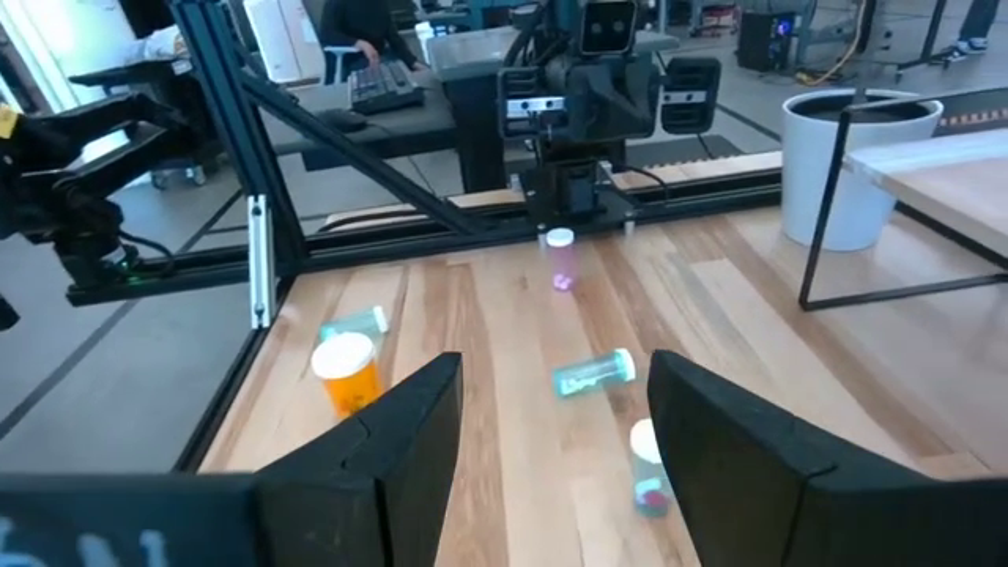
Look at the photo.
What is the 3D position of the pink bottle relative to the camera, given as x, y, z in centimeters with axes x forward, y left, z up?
51.3, -5.2, 5.1
